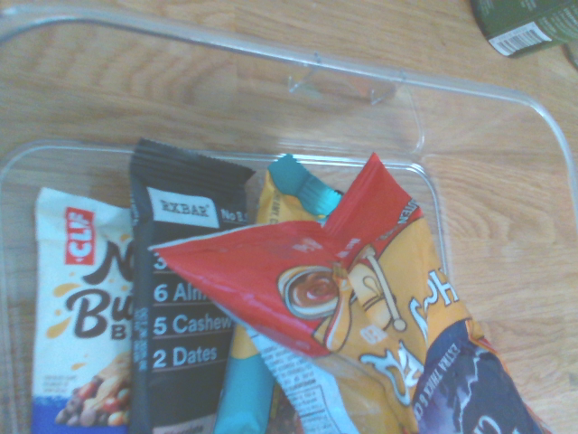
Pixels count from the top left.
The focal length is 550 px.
I need the actual distance from the snack bars located at (181, 298) to pixel (87, 284), not the on-screen one. Answer in cm. Digits only. 3.2
Which is farther out, the snack bars located at (181, 298) or pixel (550, 168)? pixel (550, 168)
I want to know how far pixel (505, 221) is from the camera. Answer in cm. Digits only. 36.1
Please report the distance between the lens and pixel (87, 284). Answer in cm. Digits only. 19.2
How much more distant than pixel (53, 375) is pixel (320, 167)? Answer in cm. Digits only. 10.1
